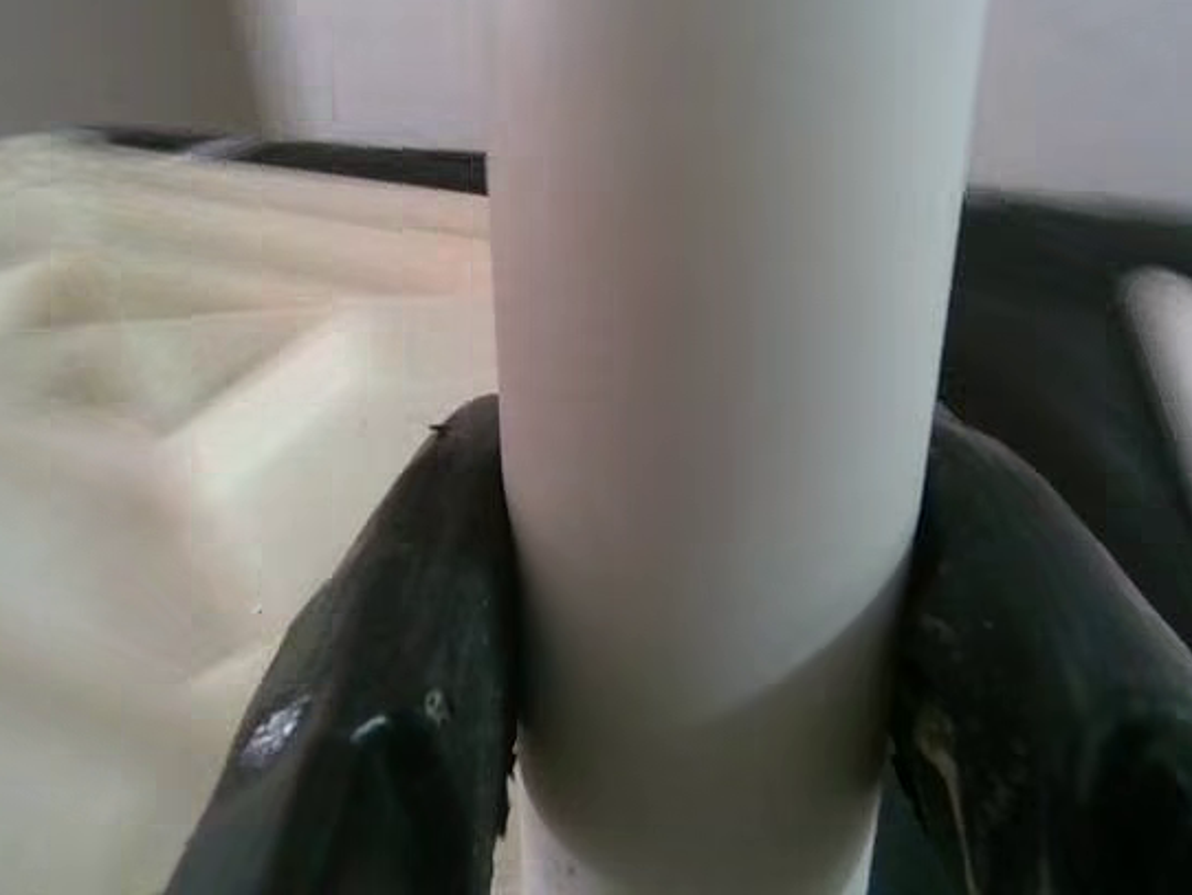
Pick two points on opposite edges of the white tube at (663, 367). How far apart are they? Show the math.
True span ≈ 3.2 cm
Edge pixels: (500, 367), (935, 367)
Span in pixels = 935 - 500 = 435 px
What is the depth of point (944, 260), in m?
0.06
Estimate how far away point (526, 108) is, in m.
0.06
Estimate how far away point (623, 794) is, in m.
0.07
